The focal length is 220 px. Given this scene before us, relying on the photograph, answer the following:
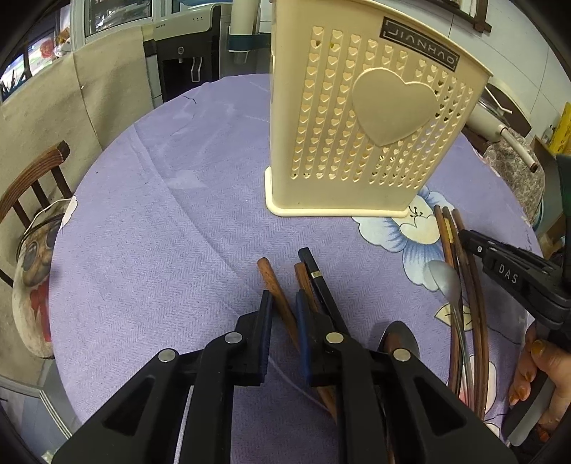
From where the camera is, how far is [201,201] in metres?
0.171

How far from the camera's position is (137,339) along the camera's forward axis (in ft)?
0.343

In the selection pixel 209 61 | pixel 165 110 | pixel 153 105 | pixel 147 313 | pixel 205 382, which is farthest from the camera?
pixel 153 105

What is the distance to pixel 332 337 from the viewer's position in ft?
0.254

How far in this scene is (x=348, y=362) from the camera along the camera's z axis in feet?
0.207

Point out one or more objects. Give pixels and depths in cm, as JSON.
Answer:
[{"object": "black chopstick", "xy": [317, 281], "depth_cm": 13.6}, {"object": "cream holder", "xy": [357, 142], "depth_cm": 12.0}, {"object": "steel spoon", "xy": [444, 281], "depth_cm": 14.1}, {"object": "purple-clothed counter", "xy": [142, 250], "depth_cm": 14.0}, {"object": "reddish chopstick", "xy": [274, 285], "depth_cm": 13.3}]

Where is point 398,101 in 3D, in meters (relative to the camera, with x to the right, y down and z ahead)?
(0.062, -0.077, 0.091)

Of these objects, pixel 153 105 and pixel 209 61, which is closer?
pixel 209 61

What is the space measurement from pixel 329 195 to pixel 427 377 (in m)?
0.135

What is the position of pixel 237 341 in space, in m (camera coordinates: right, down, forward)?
(-0.017, 0.037, 0.074)

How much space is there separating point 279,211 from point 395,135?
3.97 inches

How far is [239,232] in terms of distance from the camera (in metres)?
0.157

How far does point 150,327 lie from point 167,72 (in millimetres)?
960

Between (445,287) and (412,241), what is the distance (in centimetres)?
5.1

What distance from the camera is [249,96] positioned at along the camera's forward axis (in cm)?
31.1

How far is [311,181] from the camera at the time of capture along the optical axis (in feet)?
0.479

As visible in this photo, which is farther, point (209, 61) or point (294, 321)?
point (209, 61)

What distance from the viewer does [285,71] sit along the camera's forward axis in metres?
0.082
